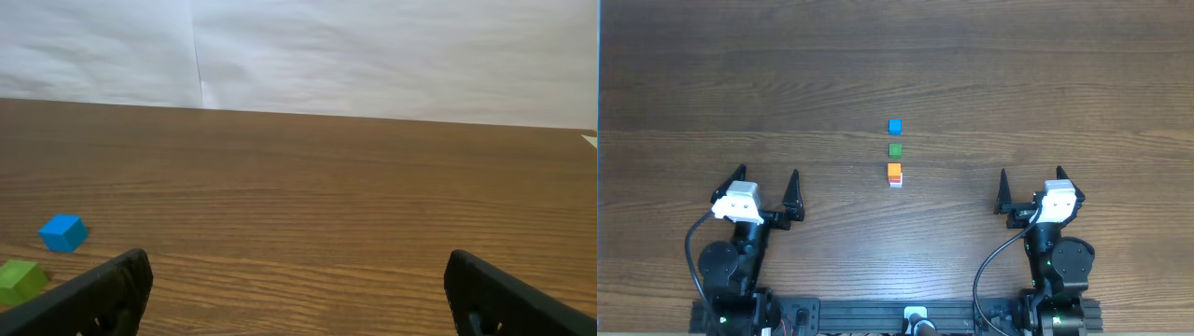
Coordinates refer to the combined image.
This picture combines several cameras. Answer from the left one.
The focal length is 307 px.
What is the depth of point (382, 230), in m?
0.355
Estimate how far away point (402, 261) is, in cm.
31.6
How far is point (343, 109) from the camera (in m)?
0.628
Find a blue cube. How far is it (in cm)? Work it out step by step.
Pixel: (63, 233)
Edge pixels: (51, 219), (76, 247)
Apparent span = √((76 - 51)² + (247 - 219)²) = 38 px
Real span ≈ 4.0 cm
Distance = focal length × real span / apparent span = 307 × 4.0 / 38 = 32.3 cm
